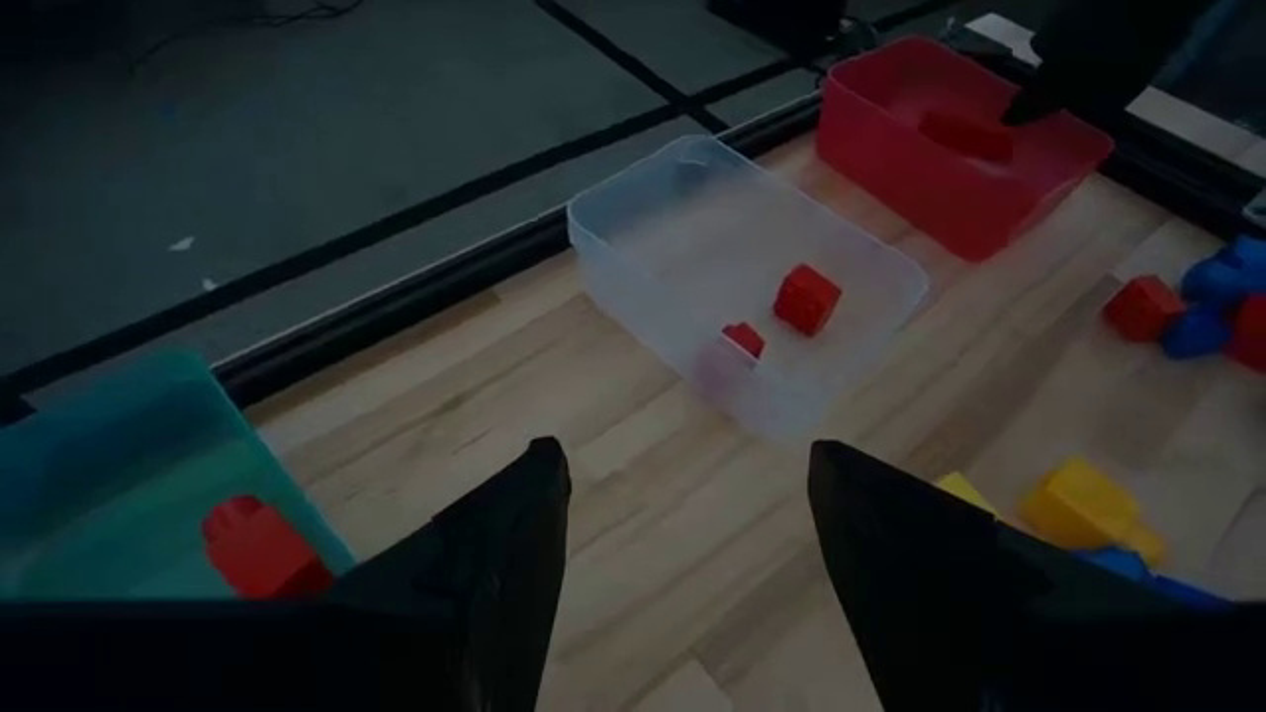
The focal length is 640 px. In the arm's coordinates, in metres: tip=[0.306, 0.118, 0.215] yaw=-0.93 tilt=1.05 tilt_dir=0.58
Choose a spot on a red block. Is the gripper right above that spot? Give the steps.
Red block: pixel (806, 299)
Where the gripper would land: below the image
Offset right in the image ~ 0.111 m
Offset up in the image ~ 0.226 m
Image right, in the arm's axes = (cos(yaw), sin(yaw)) = (cos(-0.93), sin(-0.93)) = (0.598, -0.802)
Image up, in the arm's axes = (-sin(yaw), cos(yaw)) = (0.802, 0.598)
Move = offset right * image right + offset up * image up = 0.111 * (0.598, -0.802) + 0.226 * (0.802, 0.598) = (0.248, 0.046) m
Goal = tip + move = (0.306, 0.118) + (0.248, 0.046) = (0.554, 0.164) m
Length of the move = sqrt(0.248**2 + 0.046**2) = 0.252 m
Lined up (within 0.02 m)? 0.252 >= 0.02, so no
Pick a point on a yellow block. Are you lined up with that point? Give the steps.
Yellow block: pixel (1079, 511)
Where the gripper would land: below the image
Offset right in the image ~ 0.230 m
Offset up in the image ~ 0.091 m
Image right, in the arm's axes = (cos(yaw), sin(yaw)) = (cos(-0.93), sin(-0.93)) = (0.598, -0.802)
Image up, in the arm's axes = (-sin(yaw), cos(yaw)) = (0.802, 0.598)
Move = offset right * image right + offset up * image up = 0.230 * (0.598, -0.802) + 0.091 * (0.802, 0.598) = (0.211, -0.130) m
Goal = tip + move = (0.306, 0.118) + (0.211, -0.130) = (0.517, -0.012) m
Length of the move = sqrt(0.211**2 + (-0.130)**2) = 0.248 m
Lined up (within 0.02 m)? 0.248 >= 0.02, so no
